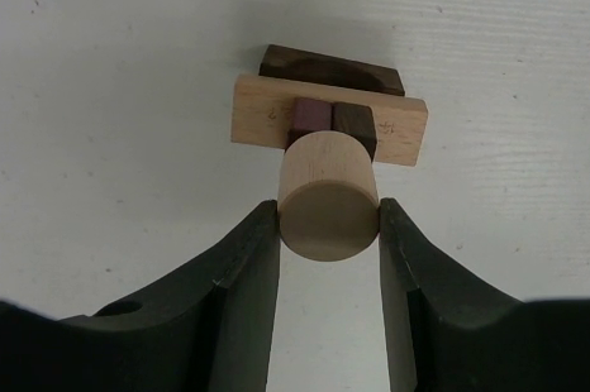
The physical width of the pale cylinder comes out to 1.1 inches.
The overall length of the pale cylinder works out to 1.6 inches.
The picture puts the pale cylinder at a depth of 5.4 inches.
